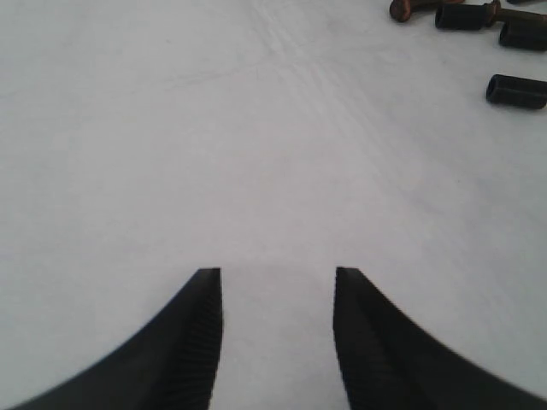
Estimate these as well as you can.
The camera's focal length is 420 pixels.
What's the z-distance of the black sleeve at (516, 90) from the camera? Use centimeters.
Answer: 27 centimeters from the camera.
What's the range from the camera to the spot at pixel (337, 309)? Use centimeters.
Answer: The spot at pixel (337, 309) sits about 11 centimeters away.
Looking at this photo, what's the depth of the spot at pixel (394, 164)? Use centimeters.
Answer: I'd say 25 centimeters.
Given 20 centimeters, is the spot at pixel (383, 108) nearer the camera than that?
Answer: No
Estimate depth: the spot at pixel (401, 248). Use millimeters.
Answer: Maybe 215 millimeters.
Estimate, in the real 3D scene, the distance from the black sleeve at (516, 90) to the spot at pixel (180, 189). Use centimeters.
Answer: About 22 centimeters.
